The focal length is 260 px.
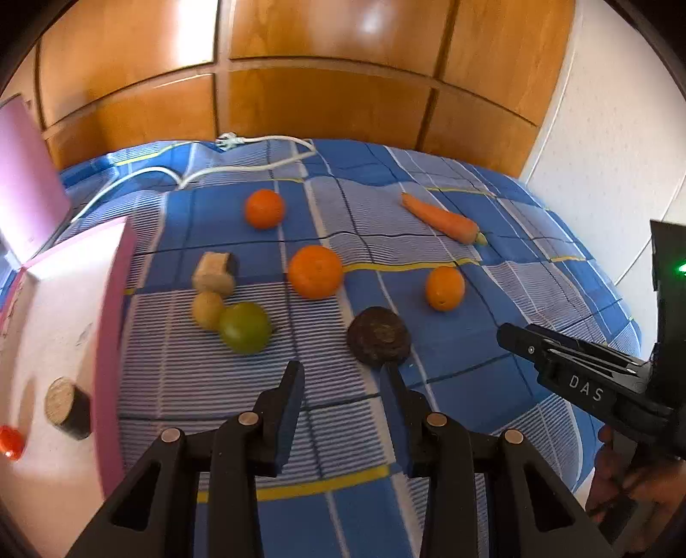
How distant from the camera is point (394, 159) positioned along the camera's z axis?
0.392 m

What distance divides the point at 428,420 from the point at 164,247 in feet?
0.843

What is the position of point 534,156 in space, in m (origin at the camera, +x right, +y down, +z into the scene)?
(0.552, -0.405, 0.511)

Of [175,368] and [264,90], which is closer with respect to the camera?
[175,368]

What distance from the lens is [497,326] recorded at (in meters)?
0.203

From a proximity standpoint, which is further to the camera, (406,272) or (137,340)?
(406,272)

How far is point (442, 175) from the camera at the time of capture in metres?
0.394

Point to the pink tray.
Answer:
[112, 301]

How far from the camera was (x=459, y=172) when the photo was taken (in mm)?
424

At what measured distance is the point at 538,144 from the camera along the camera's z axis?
1.581ft

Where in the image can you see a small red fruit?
[11,442]

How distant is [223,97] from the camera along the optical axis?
30.3 cm

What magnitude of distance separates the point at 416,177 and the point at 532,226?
22.4 centimetres

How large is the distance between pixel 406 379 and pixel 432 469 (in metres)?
0.104

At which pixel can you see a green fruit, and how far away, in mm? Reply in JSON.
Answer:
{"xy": [245, 327], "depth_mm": 148}

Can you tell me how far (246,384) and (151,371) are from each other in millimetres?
69

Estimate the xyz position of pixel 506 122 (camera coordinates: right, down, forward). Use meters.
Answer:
(0.405, -0.428, 0.435)

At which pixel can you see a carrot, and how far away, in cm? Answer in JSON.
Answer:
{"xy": [442, 218], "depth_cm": 27.7}

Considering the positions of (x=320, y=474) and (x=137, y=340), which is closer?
(x=320, y=474)

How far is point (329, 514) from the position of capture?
106 mm

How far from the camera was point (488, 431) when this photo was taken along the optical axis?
0.143 metres

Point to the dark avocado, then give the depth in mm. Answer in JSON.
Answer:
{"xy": [378, 341], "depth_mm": 160}
